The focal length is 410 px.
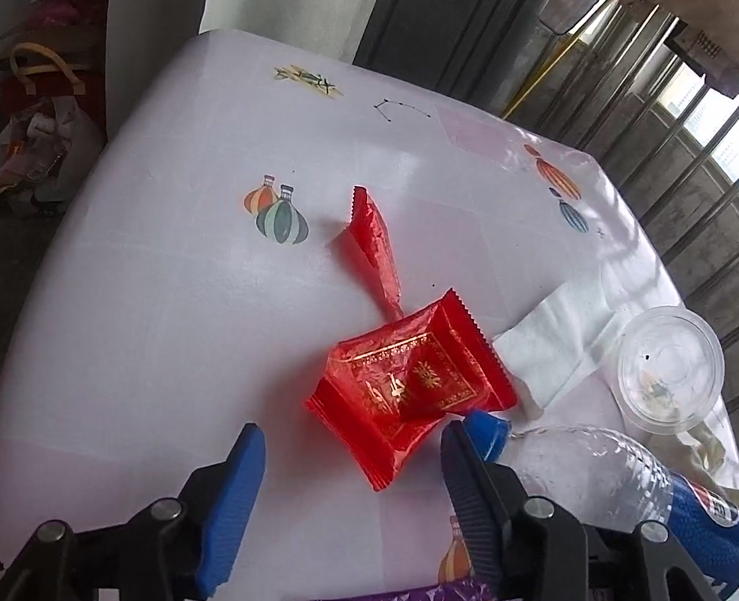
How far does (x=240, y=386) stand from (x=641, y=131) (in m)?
1.441

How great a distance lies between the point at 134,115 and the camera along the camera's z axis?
9.12 inches

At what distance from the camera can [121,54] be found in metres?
0.560

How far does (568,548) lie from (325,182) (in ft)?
0.760

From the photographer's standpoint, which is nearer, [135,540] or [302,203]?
[135,540]

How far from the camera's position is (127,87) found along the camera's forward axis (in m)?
0.620

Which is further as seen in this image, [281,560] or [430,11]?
[430,11]

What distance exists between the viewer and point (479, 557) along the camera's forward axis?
73 millimetres

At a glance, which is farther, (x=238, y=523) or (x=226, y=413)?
(x=226, y=413)

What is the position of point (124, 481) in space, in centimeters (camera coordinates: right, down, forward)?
(-8.6, 6.2, 11.3)

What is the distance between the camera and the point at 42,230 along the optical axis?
65.9 cm

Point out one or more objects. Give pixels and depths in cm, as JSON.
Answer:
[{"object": "plastic bottle", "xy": [607, 487], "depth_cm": 13.0}, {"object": "red wrapper", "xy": [411, 388], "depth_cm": 17.2}, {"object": "table", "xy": [142, 281], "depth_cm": 16.1}]

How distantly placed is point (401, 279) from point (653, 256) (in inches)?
15.06

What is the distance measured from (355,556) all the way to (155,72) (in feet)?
2.613

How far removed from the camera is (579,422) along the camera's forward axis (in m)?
0.209

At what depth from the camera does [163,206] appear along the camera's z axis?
0.624 feet

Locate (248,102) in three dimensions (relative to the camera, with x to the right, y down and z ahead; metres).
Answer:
(-0.090, -0.153, 0.276)

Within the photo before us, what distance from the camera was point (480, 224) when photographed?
0.287 meters
